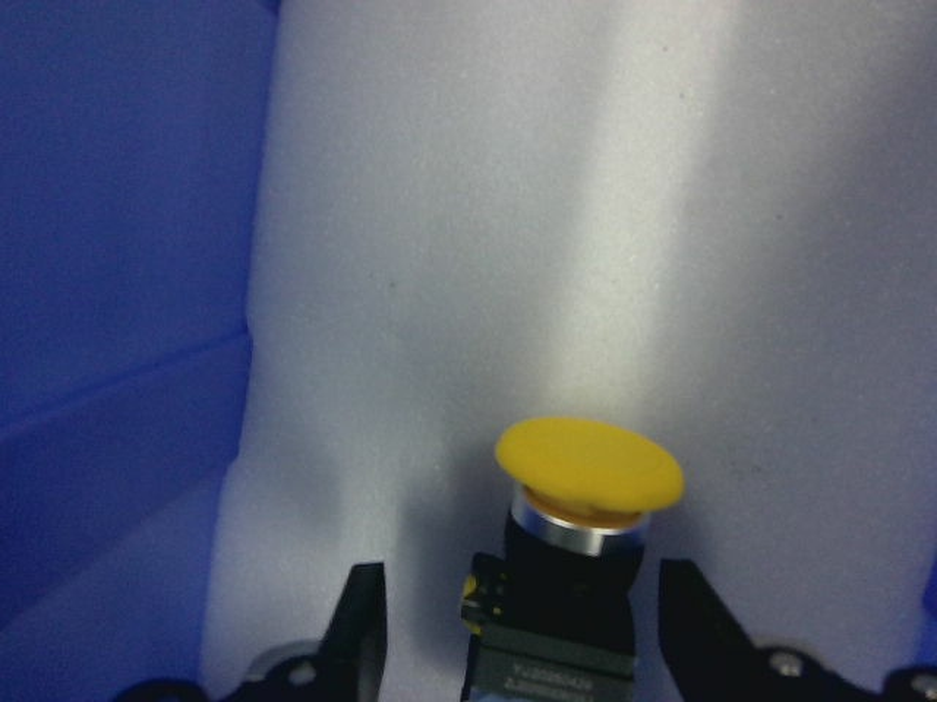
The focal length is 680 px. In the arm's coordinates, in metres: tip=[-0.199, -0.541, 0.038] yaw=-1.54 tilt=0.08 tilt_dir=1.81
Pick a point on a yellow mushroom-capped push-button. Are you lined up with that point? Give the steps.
Yellow mushroom-capped push-button: pixel (590, 471)
Where the gripper would land: (523, 600)
Error right in the image ~ 0.014 m
Error up in the image ~ 0.036 m
Image right, in the arm's axes = (cos(yaw), sin(yaw)) = (cos(-1.54), sin(-1.54)) = (0.031, -1.000)
Image up, in the arm's axes = (-sin(yaw), cos(yaw)) = (1.000, 0.031)
Move = error right * image right + error up * image up = 0.014 * (0.031, -1.000) + 0.036 * (1.000, 0.031) = (0.036, -0.013) m
Target = tip + move = (-0.199, -0.541) + (0.036, -0.013) = (-0.163, -0.554) m
Length of the move = sqrt(0.036**2 + (-0.013)**2) = 0.038 m
Lined up (within 0.02 m)? 0.038 >= 0.02, so no
